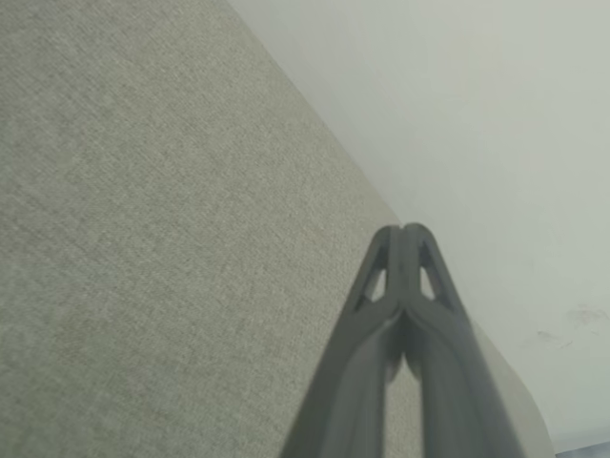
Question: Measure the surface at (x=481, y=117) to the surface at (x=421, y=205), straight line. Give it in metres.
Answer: approximately 0.170 m

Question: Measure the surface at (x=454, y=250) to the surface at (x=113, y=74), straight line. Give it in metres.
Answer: approximately 0.615 m

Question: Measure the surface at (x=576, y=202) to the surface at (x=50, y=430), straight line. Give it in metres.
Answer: approximately 0.682 m

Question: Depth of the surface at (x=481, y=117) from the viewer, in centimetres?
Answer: approximately 58.9 cm

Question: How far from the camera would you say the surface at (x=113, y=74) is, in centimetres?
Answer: approximately 23.5 cm

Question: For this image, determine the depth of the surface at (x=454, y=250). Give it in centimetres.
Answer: approximately 74.4 cm

